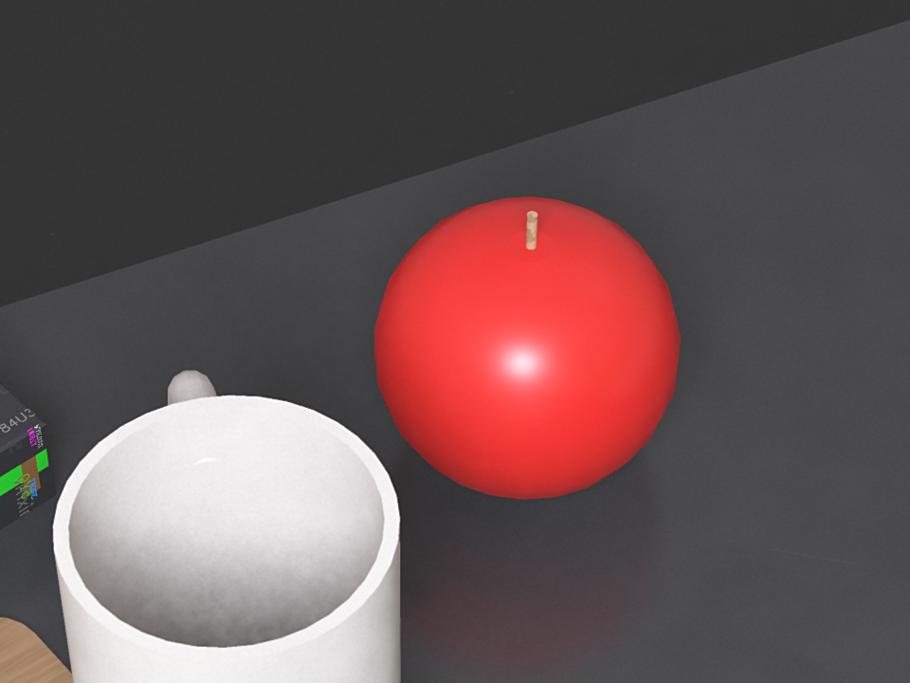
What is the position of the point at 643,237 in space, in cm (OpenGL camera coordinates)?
(5.2, 2.9, -76.5)

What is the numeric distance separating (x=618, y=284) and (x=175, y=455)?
0.129 meters

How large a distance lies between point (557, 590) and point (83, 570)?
145 millimetres

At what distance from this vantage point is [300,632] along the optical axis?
21.18 inches

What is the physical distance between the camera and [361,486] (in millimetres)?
575

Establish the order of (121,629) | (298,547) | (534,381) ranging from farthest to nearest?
(534,381), (298,547), (121,629)

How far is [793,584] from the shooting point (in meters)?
0.680

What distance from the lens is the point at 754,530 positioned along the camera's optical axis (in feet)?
2.270

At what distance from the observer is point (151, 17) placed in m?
1.961

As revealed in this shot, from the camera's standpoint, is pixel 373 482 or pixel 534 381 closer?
pixel 373 482

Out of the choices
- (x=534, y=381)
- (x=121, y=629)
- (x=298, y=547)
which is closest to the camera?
(x=121, y=629)

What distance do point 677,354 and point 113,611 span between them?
159 millimetres

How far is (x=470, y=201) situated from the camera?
77.4 centimetres

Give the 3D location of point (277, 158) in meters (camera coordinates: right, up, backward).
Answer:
(-0.119, 0.122, -1.860)

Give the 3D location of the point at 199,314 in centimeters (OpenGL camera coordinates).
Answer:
(-6.8, 0.7, -74.3)

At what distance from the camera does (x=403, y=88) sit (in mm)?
1911

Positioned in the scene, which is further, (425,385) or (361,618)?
(425,385)

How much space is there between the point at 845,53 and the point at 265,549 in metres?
0.292

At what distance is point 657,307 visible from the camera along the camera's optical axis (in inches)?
26.29

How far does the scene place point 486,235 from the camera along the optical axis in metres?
0.666

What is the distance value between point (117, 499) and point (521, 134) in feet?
4.312

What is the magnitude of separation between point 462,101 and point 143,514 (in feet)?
4.352

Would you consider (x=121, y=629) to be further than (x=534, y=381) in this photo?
No
